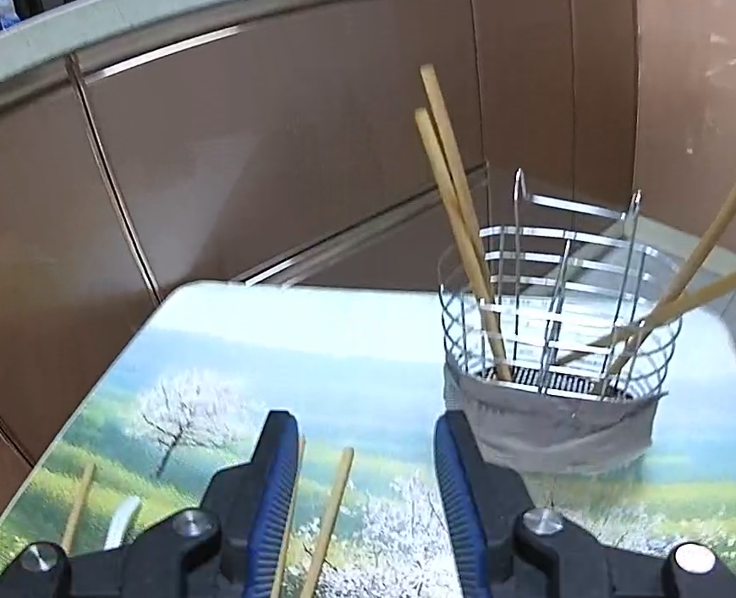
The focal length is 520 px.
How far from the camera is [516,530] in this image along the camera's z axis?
0.253 ft

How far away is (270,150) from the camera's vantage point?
23.33 inches

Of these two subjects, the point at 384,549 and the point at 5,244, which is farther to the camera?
the point at 5,244

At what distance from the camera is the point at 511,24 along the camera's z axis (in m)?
0.741

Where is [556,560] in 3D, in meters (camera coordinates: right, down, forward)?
(0.029, 0.040, 0.068)

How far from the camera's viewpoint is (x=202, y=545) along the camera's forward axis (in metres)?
0.071

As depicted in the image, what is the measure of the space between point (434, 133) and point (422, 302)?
230mm

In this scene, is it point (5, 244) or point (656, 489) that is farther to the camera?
point (5, 244)

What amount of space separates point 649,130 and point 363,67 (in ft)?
2.842

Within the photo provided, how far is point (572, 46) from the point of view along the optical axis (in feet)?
2.821

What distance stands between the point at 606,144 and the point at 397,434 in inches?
38.69

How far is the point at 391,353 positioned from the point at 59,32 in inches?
17.34

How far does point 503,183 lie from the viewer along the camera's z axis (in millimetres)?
883

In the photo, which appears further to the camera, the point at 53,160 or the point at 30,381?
the point at 30,381

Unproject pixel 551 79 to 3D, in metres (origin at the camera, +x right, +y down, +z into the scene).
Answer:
(0.340, -0.404, 0.859)

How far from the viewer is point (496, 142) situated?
832mm

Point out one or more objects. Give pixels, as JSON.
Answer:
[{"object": "wire rack", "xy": [557, 360]}]

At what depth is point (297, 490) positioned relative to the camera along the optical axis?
0.349 meters
